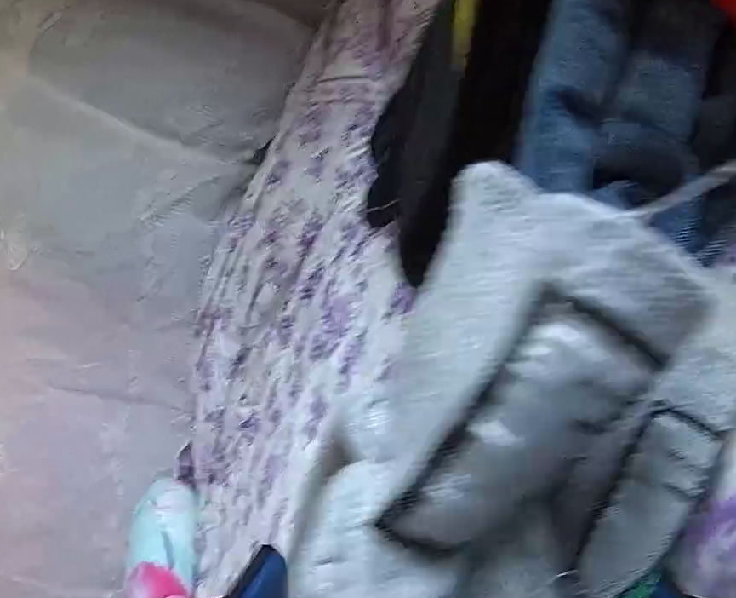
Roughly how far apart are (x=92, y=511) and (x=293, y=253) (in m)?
0.693

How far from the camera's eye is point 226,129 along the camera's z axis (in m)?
0.770

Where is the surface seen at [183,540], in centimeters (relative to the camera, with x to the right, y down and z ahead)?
(-32.6, 38.3, 78.2)

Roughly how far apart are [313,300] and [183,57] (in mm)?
498

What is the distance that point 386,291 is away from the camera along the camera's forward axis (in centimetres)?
30.5

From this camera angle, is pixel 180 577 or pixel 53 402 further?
pixel 53 402

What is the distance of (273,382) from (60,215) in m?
0.491

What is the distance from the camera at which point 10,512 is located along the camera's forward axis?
853 mm

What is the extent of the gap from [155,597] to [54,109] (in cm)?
77.8

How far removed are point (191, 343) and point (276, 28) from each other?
52.6cm

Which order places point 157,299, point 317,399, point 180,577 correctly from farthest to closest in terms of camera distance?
1. point 157,299
2. point 180,577
3. point 317,399

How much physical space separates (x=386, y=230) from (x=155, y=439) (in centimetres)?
75.1

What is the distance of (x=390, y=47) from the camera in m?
0.617

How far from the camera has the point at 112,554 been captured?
923 millimetres

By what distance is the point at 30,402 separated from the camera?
84.2 cm

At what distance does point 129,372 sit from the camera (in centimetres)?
87.2

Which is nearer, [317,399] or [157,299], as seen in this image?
[317,399]

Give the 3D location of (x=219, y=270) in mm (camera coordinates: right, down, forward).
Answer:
(-227, -50, 789)

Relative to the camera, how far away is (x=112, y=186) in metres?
0.761

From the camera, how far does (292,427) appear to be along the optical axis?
0.393m

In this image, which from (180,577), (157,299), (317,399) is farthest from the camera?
(157,299)

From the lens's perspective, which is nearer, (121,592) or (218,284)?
(218,284)

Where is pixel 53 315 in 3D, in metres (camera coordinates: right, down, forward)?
(-0.562, -0.003, 0.818)
